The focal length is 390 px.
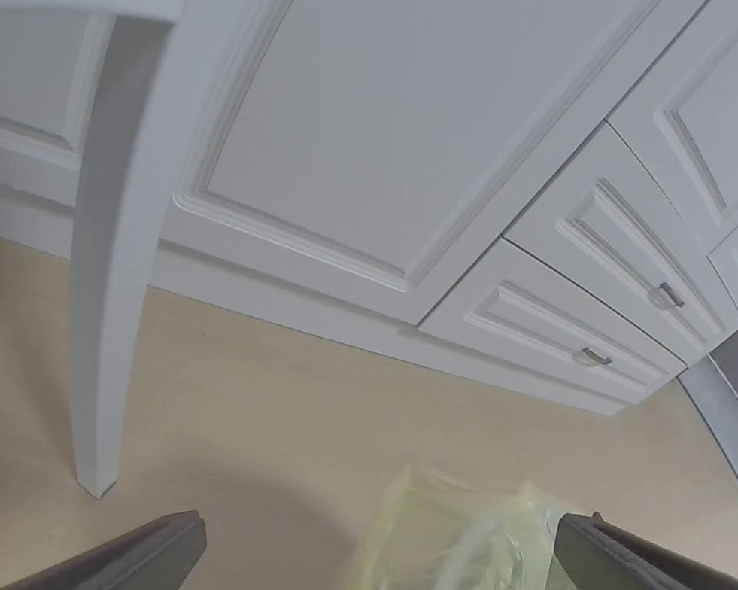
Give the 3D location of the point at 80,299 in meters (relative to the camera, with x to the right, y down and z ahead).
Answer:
(-0.121, 0.000, 0.141)

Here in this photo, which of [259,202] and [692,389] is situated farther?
[692,389]

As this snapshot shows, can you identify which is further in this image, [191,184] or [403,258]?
[403,258]

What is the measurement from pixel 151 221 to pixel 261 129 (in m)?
0.246

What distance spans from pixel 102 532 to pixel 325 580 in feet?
0.677

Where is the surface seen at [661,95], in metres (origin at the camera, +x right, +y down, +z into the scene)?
(0.328, -0.234, 0.351)

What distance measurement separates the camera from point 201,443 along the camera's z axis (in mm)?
354

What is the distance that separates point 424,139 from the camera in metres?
0.373

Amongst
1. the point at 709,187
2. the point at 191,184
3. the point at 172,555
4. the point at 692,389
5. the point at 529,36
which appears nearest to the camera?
the point at 172,555

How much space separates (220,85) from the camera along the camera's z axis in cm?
31.2

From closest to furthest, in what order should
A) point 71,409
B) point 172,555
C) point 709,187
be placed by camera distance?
point 172,555, point 71,409, point 709,187

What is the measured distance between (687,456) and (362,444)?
5.093 ft

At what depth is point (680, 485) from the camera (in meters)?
0.961

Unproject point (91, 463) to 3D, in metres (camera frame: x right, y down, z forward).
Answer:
(-0.197, 0.115, 0.224)

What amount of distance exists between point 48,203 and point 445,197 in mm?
437

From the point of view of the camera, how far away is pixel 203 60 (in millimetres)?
102

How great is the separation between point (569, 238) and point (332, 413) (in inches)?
15.19

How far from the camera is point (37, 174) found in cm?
31.8

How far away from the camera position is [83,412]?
187 mm

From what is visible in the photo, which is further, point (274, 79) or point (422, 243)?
point (422, 243)

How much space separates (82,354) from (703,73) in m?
0.621

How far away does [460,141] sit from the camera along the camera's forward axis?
1.242 ft

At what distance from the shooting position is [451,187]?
41.4 centimetres
